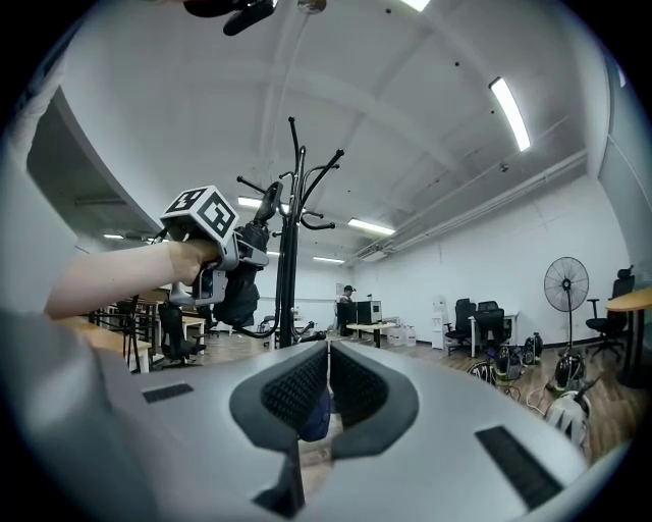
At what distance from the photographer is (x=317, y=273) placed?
20.304 feet

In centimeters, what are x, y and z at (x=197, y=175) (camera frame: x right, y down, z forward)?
(-294.4, -196.5, 256.1)

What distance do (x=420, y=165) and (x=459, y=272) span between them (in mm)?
2548

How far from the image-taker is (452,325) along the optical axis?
281.1 centimetres

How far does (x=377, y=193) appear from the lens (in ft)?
11.381

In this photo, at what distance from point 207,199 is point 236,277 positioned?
15.9 centimetres

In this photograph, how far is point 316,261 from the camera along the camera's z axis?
20.680 feet

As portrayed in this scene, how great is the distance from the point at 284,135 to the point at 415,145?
2.361 meters

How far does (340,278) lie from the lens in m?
6.346

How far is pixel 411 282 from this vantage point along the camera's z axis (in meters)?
4.243

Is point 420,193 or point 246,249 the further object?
point 420,193

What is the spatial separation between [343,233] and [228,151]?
12.953 ft

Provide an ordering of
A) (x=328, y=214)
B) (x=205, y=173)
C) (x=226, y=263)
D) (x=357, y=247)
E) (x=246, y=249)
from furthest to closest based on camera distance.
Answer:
(x=357, y=247)
(x=328, y=214)
(x=205, y=173)
(x=246, y=249)
(x=226, y=263)

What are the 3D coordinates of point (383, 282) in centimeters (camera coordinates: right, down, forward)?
(195.8, 69.9, 522.8)

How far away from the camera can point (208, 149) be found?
2.096 metres

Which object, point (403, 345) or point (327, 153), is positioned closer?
point (327, 153)

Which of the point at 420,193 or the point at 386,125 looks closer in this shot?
the point at 386,125

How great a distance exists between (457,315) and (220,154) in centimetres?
584.8

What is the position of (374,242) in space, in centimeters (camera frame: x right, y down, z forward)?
(161.6, -73.2, 520.9)

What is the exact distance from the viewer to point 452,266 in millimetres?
3130

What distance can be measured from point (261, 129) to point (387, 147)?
226.0cm

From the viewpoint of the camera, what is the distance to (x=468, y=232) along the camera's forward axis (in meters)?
2.816

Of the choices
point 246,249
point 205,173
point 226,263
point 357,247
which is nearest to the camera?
point 226,263
